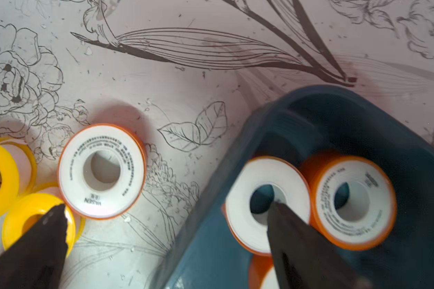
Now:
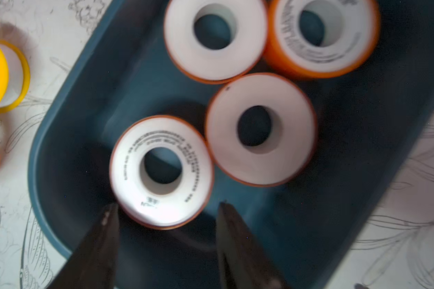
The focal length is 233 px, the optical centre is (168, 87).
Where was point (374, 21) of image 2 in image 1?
[393, 203]
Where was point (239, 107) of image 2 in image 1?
hidden
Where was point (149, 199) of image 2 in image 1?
out of view
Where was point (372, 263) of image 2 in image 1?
out of view
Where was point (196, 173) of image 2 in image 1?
out of view
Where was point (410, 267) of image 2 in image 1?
out of view
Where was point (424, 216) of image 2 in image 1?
out of view
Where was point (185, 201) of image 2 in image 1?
out of view
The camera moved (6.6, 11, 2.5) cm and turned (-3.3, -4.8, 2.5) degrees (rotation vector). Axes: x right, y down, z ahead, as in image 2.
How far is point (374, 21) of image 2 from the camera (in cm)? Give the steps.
Match in image 1: (393, 203)
Lens distortion: small, but non-square pixels can throw off triangulation
Depth ≈ 15.3 cm
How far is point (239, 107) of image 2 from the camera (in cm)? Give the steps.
Match in image 1: hidden, so can't triangulate
Depth ≈ 15.5 cm
